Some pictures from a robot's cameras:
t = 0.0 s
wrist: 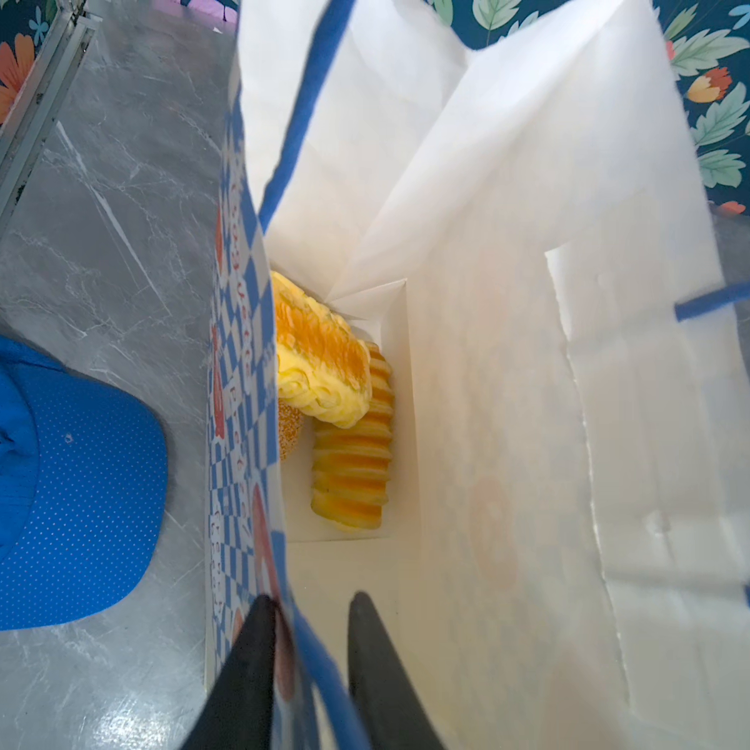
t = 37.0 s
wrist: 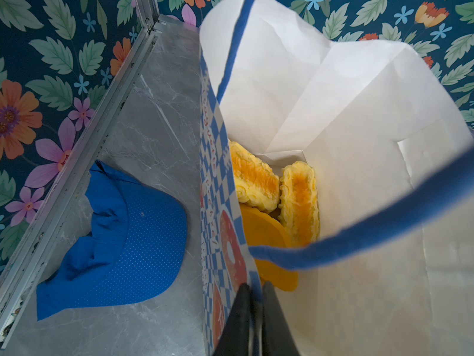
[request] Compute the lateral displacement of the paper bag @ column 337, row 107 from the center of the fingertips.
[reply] 0.096 metres right
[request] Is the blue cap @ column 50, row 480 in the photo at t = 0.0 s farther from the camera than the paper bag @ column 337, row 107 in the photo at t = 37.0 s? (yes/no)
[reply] yes
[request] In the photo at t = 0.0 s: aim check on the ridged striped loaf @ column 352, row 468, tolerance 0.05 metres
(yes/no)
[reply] no
